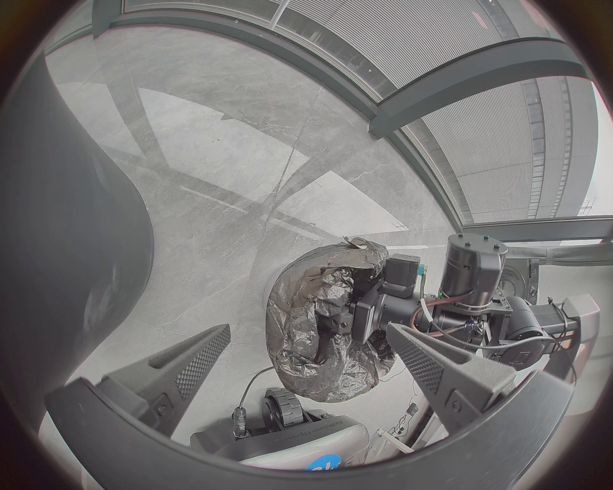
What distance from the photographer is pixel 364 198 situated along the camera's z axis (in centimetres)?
56.1

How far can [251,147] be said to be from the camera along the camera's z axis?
14.61 inches

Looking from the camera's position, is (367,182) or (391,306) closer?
(391,306)

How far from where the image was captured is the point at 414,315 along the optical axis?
144 mm

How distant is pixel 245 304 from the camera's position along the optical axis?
0.362m

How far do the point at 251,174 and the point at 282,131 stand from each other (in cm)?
16.9

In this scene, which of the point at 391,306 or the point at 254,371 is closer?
the point at 391,306

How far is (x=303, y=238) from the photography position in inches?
17.37

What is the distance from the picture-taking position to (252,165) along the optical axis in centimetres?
37.3

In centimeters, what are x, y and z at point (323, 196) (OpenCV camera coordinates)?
(5.0, -14.4, 47.5)

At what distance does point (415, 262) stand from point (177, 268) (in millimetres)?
412

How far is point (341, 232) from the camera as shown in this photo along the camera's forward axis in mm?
506

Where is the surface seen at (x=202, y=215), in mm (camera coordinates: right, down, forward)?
(-226, -66, 320)

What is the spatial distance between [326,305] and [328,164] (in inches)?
17.87

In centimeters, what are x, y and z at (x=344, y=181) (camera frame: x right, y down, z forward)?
(12.6, -21.4, 51.9)

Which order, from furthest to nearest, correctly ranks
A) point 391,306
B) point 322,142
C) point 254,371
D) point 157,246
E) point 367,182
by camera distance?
point 367,182
point 322,142
point 254,371
point 157,246
point 391,306

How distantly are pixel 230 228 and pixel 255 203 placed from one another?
85mm

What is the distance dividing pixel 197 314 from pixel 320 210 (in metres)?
0.408

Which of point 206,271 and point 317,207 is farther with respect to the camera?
point 317,207

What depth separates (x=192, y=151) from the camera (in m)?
0.301

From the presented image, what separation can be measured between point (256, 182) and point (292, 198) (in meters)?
0.103

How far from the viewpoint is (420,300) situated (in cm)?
15.2

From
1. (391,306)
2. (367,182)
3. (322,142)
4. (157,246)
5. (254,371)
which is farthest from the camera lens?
(367,182)
